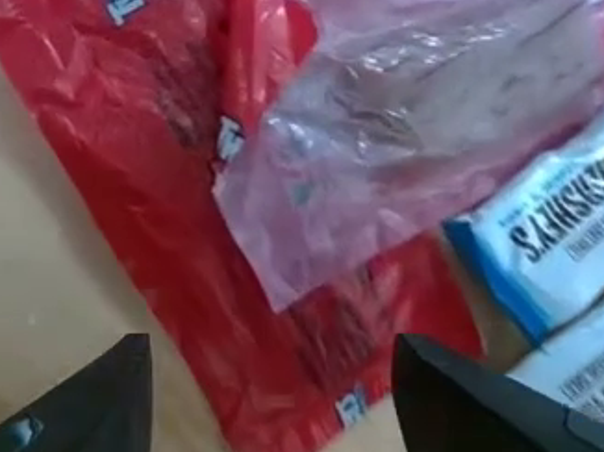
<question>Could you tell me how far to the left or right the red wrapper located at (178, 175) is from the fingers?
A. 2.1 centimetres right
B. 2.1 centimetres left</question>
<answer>B</answer>
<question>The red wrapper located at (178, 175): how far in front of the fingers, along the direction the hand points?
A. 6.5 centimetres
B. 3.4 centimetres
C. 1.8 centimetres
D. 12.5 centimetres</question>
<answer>C</answer>
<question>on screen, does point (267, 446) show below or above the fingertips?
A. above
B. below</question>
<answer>B</answer>
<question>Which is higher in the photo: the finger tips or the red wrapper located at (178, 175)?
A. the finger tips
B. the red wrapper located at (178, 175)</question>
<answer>B</answer>
